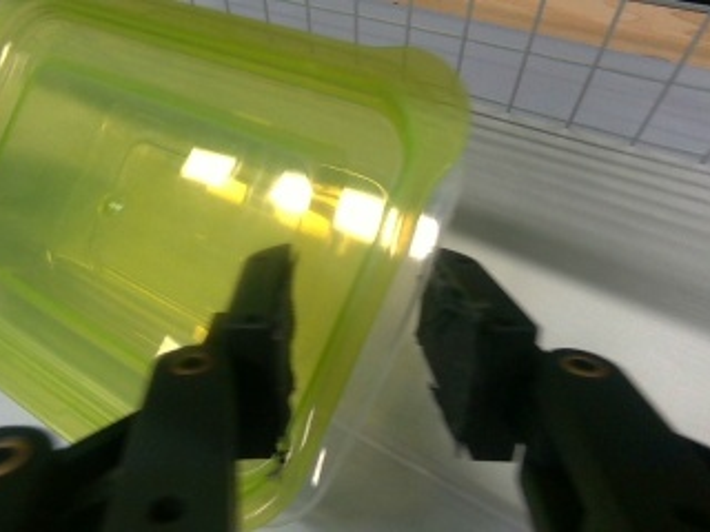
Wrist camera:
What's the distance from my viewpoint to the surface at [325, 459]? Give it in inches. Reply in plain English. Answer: Around 5.9 inches.
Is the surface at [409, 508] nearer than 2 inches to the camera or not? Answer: no
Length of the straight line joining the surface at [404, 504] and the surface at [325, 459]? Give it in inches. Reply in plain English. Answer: Just about 1.0 inches.
